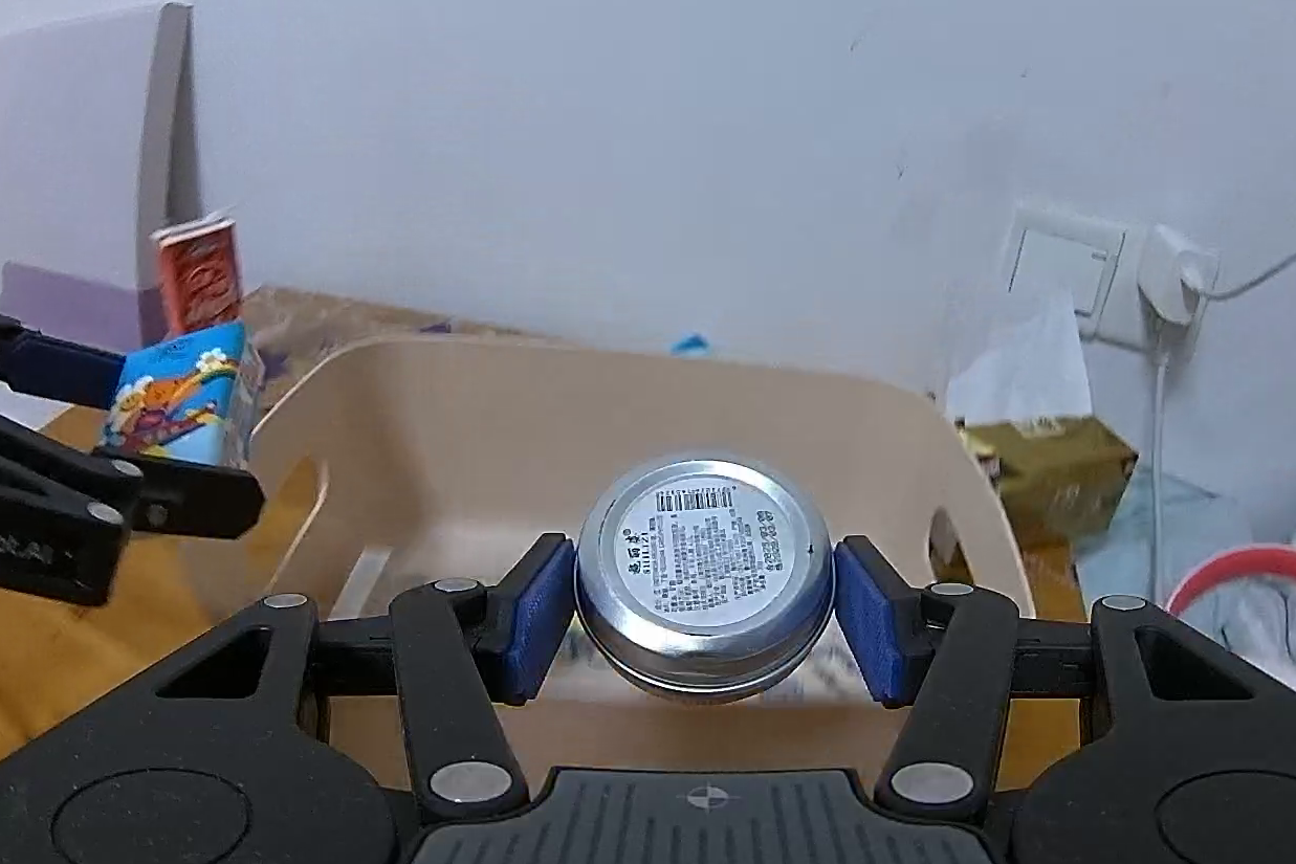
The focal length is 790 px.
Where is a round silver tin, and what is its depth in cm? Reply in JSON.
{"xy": [702, 569], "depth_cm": 12.6}
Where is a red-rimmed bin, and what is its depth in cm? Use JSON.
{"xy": [1283, 623], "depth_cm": 42.8}
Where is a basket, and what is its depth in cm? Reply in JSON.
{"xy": [608, 371], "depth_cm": 37.6}
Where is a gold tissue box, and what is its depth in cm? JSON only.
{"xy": [1048, 464], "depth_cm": 41.9}
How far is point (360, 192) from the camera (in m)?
0.643
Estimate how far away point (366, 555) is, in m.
0.361
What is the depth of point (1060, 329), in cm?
48.2
